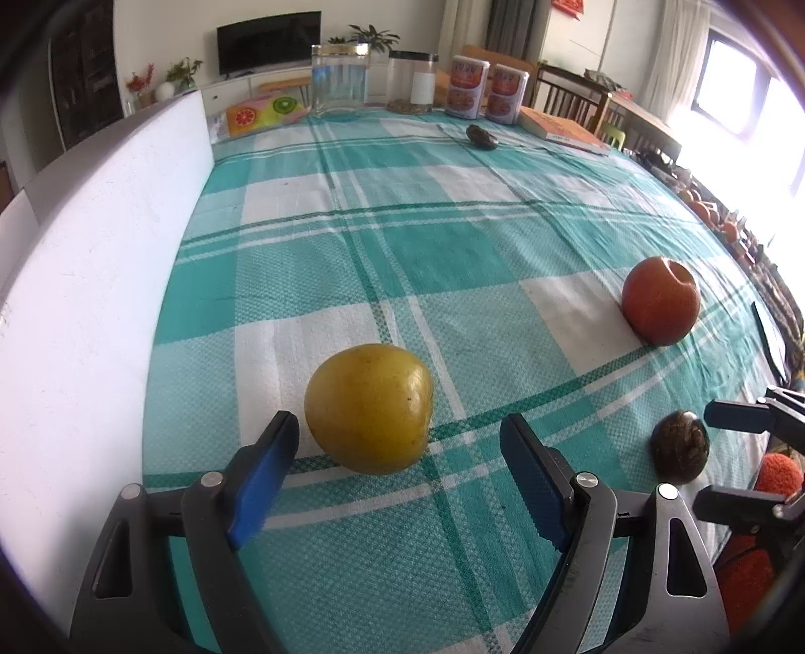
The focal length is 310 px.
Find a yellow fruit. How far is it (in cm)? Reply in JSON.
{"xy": [370, 398], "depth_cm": 9.4}
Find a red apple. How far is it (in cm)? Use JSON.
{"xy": [660, 298], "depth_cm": 15.0}
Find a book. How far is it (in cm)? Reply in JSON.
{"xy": [552, 128], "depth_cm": 44.5}
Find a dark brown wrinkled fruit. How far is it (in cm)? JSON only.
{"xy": [482, 139], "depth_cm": 33.6}
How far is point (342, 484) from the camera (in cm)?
11.6
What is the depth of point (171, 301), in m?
0.160
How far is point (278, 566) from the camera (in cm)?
9.1
